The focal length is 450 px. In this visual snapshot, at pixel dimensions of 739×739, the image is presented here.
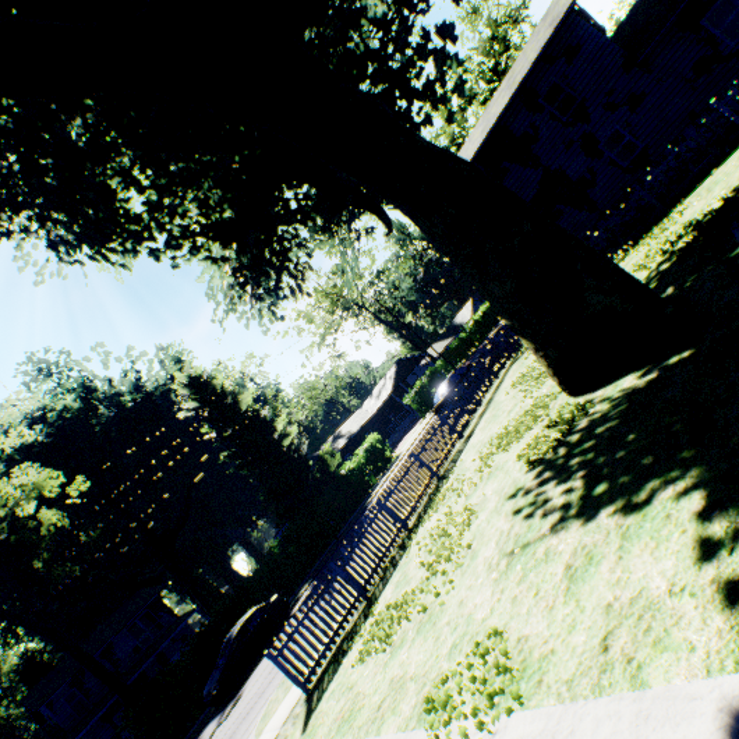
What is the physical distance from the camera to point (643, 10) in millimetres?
20670

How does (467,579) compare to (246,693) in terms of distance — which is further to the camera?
(246,693)

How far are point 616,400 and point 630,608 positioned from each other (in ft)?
13.9

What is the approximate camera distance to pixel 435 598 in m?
7.35

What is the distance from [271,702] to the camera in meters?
11.0

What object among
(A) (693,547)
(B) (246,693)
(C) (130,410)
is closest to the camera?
(A) (693,547)

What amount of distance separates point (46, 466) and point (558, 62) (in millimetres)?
50728

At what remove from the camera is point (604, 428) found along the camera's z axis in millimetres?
6796

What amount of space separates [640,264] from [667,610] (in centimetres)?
1200

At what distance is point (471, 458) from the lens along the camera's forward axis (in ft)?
42.6

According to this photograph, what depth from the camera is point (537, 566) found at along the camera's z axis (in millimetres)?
5405

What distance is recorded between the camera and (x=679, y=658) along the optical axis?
2.97m

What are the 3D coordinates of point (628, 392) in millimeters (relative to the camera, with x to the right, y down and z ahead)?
(4110, 394, 7071)

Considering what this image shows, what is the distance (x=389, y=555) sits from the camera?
12.3m

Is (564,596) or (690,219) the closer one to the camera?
(564,596)

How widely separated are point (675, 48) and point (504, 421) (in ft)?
57.7

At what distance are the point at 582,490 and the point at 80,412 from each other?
178 ft

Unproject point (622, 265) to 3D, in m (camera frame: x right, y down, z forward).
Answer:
(8.68, -3.49, 15.49)

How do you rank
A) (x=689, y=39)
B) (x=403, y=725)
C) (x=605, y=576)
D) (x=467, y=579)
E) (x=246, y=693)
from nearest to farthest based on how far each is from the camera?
(x=605, y=576), (x=403, y=725), (x=467, y=579), (x=246, y=693), (x=689, y=39)

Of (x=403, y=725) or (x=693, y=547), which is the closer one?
(x=693, y=547)

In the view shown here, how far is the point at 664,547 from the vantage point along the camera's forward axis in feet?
12.7

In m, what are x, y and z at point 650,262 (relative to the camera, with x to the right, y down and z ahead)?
(7.56, -2.81, 12.16)

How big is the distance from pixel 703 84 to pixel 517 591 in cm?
2269
